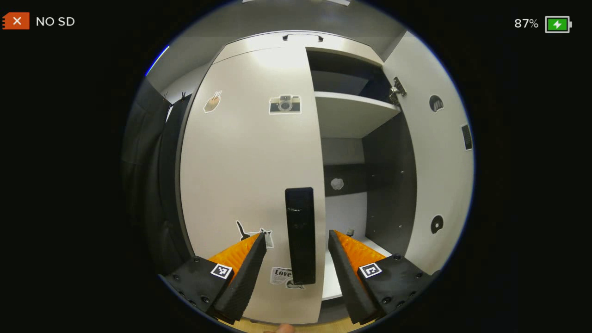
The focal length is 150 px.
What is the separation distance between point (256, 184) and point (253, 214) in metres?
0.046

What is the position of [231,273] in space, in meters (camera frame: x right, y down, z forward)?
(-0.041, 0.077, 0.066)

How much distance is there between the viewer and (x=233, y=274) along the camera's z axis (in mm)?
68

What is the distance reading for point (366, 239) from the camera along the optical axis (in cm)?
48.5

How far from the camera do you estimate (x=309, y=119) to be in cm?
20.1

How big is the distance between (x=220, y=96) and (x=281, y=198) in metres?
0.226

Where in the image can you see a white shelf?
(351, 113)

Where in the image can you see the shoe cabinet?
(303,39)

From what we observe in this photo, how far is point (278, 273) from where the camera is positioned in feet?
0.560

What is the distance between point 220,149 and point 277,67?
206 mm

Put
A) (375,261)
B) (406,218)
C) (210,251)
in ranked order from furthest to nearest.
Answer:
(406,218)
(210,251)
(375,261)

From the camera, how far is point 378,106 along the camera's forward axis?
27.1cm

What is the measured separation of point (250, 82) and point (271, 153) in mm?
163

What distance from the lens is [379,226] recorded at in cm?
41.4

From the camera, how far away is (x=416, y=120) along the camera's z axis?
0.725ft

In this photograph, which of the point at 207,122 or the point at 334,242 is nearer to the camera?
the point at 334,242

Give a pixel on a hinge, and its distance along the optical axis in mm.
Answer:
(396, 90), 244 mm

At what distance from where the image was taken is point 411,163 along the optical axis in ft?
0.869

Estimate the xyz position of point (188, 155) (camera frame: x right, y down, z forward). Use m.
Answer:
(-0.185, -0.026, 0.206)

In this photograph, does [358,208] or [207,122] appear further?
[358,208]
